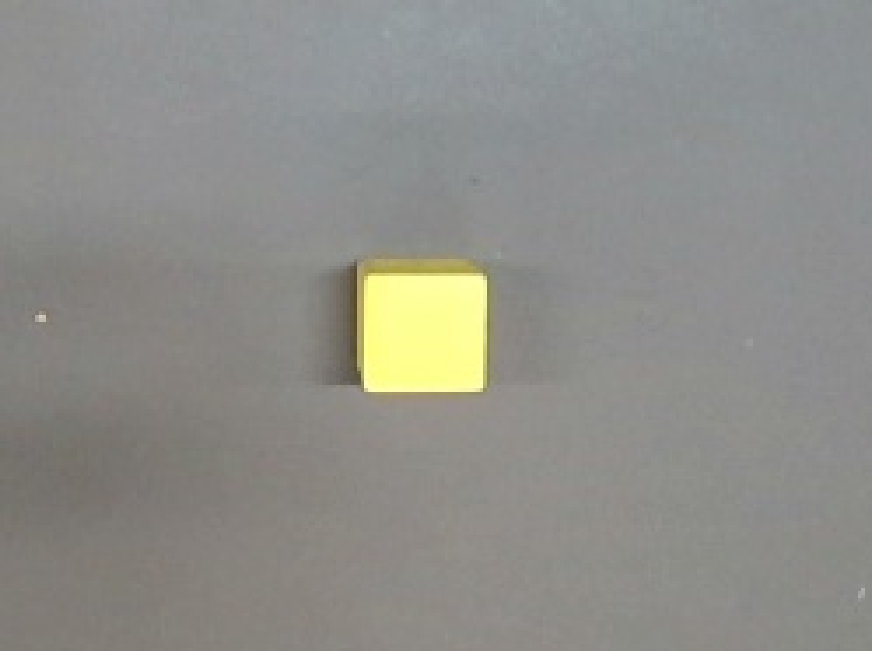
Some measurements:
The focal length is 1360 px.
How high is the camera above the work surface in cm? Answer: 59 cm
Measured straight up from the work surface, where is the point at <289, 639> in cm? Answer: 0 cm
